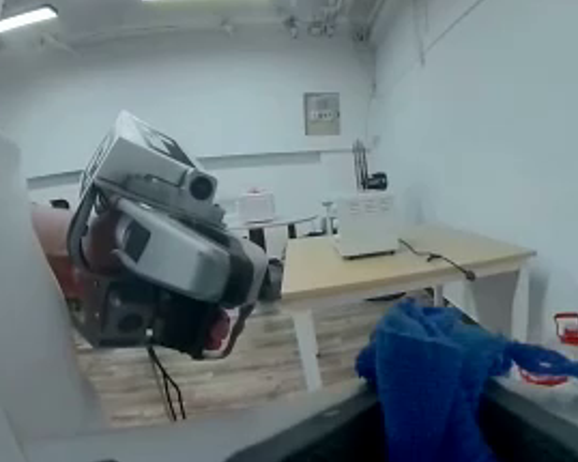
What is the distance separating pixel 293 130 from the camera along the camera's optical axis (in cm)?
436.1

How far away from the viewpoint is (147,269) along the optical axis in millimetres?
158

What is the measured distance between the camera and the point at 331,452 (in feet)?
0.244

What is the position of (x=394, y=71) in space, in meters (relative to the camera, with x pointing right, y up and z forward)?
(1.027, 1.757, 3.222)

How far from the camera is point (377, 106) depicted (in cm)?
399.4

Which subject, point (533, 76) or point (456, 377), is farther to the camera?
point (533, 76)

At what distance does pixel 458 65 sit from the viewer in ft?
5.875

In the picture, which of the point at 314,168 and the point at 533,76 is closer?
the point at 533,76

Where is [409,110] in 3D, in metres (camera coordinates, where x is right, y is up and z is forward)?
(1.067, 1.163, 2.836)

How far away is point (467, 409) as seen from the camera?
0.077 metres

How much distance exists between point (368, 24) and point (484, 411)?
4854 millimetres

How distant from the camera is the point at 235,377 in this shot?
2055 mm

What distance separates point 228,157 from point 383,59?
2.315 m

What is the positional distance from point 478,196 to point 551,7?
1140mm

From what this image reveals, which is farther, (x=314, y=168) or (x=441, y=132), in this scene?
(x=314, y=168)

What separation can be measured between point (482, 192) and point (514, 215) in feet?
1.132

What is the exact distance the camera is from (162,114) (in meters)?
4.406

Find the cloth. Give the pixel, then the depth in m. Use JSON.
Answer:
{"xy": [426, 456], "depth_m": 0.077}
